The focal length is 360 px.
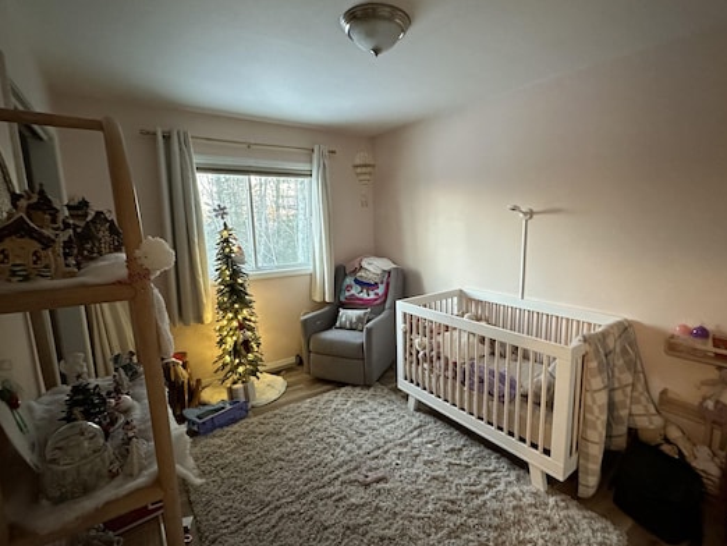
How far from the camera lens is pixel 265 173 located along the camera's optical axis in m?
3.47

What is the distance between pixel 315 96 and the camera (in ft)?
8.64

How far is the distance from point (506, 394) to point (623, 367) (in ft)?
2.15

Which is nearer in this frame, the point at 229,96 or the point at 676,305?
the point at 676,305

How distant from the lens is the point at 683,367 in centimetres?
181

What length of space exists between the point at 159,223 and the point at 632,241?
3395 mm

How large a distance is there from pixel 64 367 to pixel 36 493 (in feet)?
1.47

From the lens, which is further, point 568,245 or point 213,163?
point 213,163

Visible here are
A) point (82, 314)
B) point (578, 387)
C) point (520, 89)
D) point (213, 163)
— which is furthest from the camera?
point (213, 163)

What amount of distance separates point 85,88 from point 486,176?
287cm

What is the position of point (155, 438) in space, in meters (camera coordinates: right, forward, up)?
(-0.50, 0.90, -0.40)

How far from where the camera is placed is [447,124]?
3.07 m

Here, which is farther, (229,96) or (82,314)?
(229,96)

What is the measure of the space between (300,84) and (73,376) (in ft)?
6.64

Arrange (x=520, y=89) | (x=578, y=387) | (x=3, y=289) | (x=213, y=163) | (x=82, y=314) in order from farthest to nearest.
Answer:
(x=213, y=163) > (x=520, y=89) > (x=82, y=314) > (x=578, y=387) > (x=3, y=289)

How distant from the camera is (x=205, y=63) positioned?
2110 millimetres

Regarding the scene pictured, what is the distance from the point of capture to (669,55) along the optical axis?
174cm

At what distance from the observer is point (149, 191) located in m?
3.02

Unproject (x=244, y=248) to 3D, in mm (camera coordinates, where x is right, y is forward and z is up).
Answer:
(-1107, 3505, 228)

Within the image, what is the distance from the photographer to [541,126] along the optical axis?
2.37 m

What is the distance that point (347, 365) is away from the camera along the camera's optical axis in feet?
10.3

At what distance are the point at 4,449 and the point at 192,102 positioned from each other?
2.57m

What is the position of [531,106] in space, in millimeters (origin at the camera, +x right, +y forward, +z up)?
(1179, 2415, 1154)
